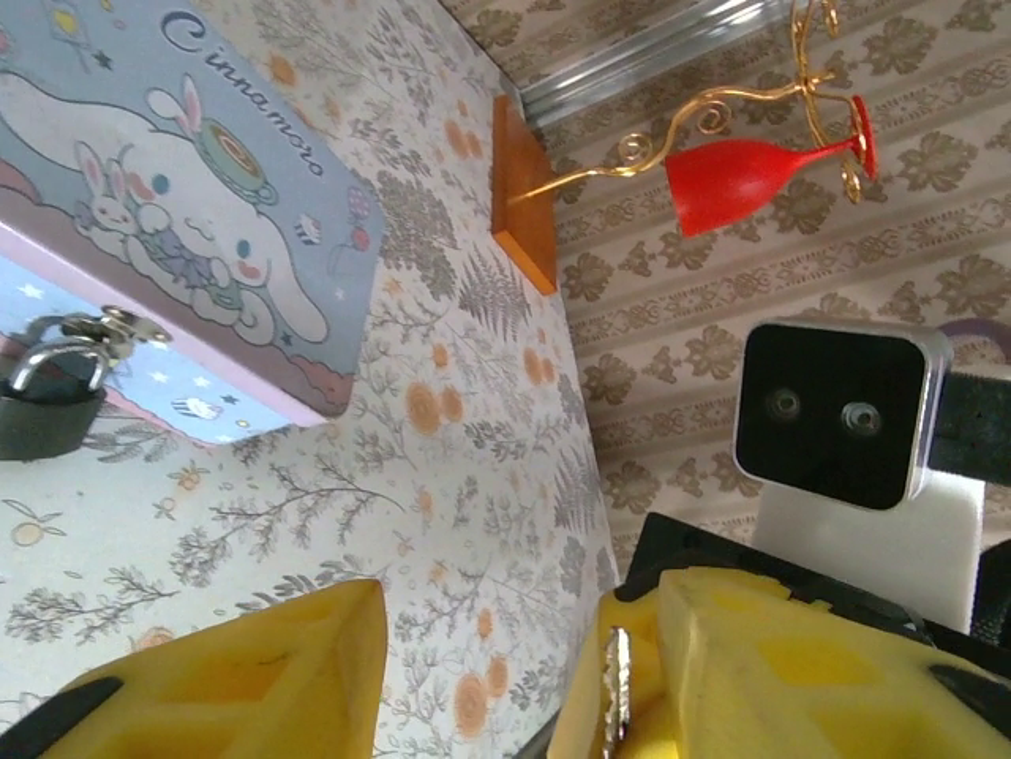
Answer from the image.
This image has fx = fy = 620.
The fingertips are 20.2cm off the work surface.
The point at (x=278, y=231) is 7.5cm above the work surface.
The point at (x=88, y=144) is 7.5cm above the work surface.
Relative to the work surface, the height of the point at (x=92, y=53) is 7.5cm.
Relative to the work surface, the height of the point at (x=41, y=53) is 7.4cm.
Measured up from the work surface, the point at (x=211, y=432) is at 1.7cm.
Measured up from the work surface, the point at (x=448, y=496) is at 0.0cm.
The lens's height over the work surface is 24.8cm.
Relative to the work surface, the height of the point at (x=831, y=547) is 24.4cm.
